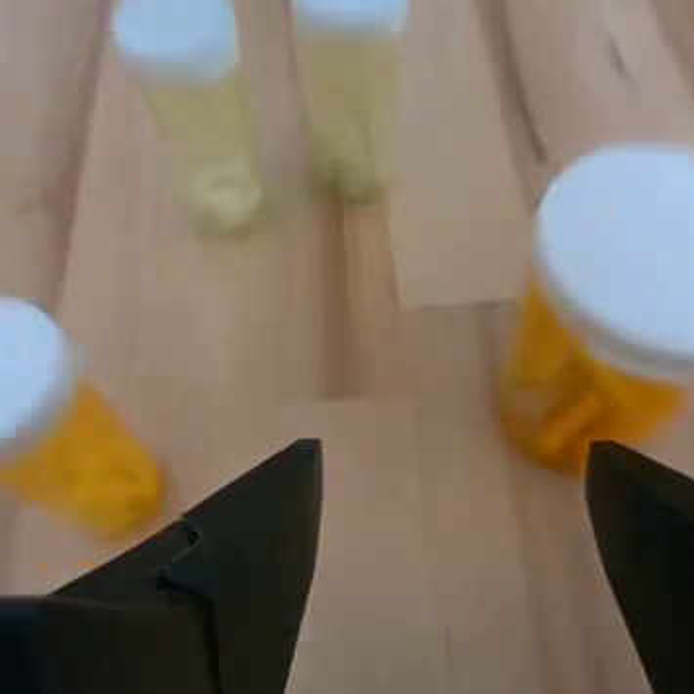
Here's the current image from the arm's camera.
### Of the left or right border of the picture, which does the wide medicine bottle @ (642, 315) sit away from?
left

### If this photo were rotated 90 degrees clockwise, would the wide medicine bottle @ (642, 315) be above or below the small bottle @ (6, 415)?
below

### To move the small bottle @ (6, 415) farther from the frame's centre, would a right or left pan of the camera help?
right

